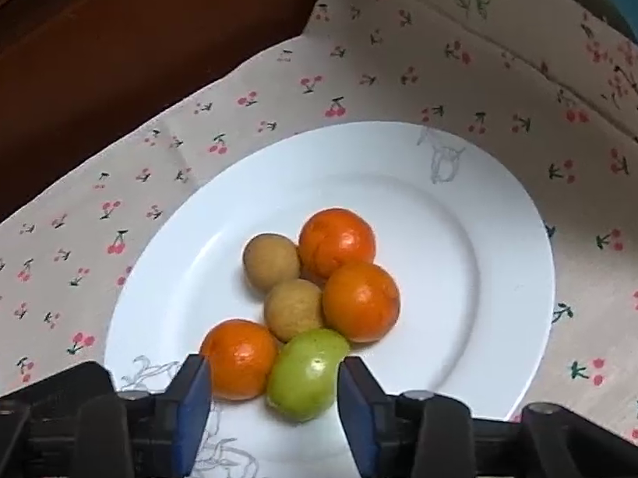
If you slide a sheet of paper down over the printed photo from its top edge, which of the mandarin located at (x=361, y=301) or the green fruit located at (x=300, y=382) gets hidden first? The mandarin.
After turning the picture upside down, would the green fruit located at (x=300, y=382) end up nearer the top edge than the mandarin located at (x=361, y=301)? Yes.
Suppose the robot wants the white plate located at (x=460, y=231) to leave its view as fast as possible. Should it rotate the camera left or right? Left.
